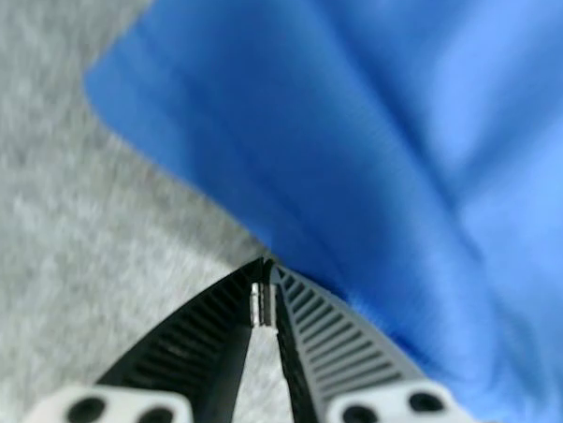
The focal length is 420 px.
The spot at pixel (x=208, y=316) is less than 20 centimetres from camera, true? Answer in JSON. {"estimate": true}
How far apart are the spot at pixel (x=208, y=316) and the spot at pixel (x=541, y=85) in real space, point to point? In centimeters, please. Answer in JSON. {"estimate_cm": 10.2}
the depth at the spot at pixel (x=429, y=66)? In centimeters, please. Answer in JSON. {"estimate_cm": 10.6}
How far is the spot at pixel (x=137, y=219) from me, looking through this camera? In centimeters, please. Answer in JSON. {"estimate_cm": 11.9}
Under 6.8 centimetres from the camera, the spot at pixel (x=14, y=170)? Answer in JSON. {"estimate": false}
